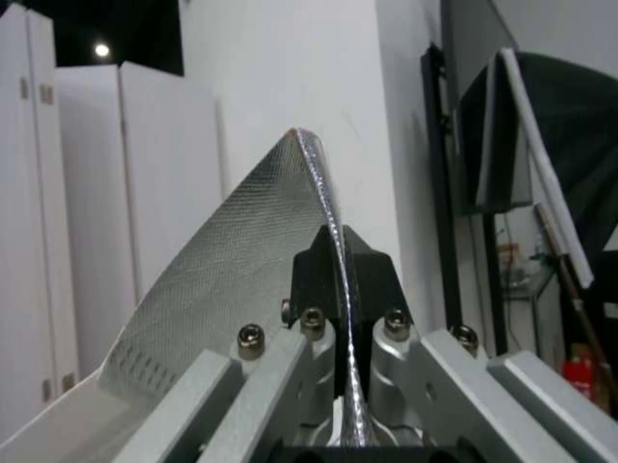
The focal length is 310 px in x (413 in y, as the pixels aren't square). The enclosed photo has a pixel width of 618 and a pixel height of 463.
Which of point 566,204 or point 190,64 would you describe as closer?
point 566,204

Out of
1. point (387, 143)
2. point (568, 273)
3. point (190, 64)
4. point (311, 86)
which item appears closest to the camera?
point (387, 143)

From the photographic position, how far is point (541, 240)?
89.64 inches

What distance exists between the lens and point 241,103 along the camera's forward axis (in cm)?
140.0

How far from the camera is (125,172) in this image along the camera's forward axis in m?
1.275

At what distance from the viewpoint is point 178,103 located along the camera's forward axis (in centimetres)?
143.3

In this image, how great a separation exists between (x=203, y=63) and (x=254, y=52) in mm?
433

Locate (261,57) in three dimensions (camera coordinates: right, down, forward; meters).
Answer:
(-0.205, -0.541, 1.292)

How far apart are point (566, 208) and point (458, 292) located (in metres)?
0.460

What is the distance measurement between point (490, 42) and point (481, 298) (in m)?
0.693

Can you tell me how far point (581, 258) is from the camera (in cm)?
101.6

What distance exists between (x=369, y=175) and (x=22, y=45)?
1138 millimetres

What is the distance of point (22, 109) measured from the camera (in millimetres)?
956

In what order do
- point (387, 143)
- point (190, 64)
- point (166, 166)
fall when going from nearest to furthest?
point (387, 143) < point (166, 166) < point (190, 64)

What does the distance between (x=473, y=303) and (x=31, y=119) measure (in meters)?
1.537

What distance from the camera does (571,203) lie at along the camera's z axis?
1.037 m

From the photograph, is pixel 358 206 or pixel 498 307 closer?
pixel 358 206

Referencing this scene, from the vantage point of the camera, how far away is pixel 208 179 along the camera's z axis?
1.493 meters

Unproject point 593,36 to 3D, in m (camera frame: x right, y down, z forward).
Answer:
(1.915, -0.998, 2.115)

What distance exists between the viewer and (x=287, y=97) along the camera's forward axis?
47.45 inches

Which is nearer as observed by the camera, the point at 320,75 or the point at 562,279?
the point at 320,75

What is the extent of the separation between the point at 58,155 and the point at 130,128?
1.052 feet

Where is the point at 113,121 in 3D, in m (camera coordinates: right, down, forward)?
(-0.804, -0.339, 1.261)
